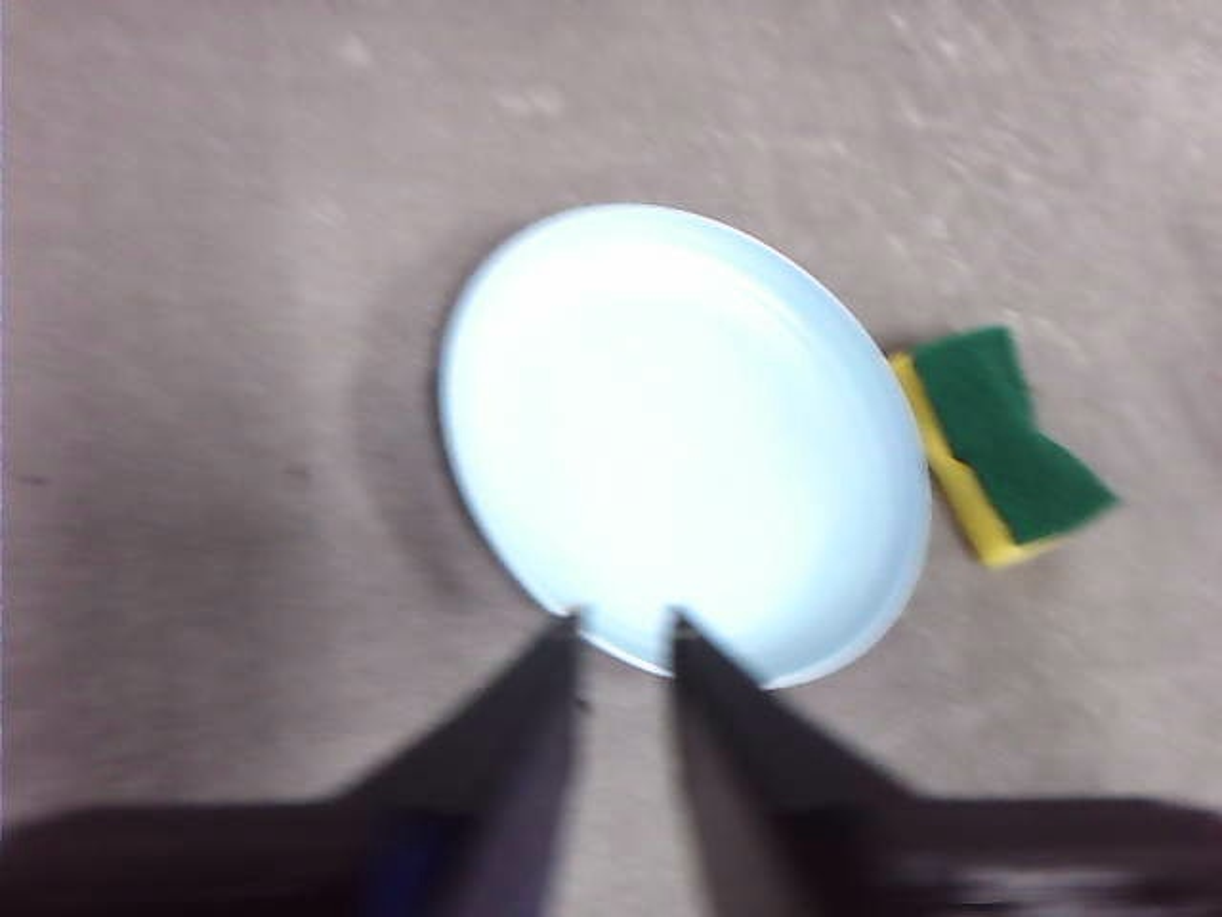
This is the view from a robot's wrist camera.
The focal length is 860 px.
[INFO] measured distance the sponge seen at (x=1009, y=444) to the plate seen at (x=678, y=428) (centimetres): 15
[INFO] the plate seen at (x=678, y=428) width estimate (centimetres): 20
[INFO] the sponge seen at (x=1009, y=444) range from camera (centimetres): 38
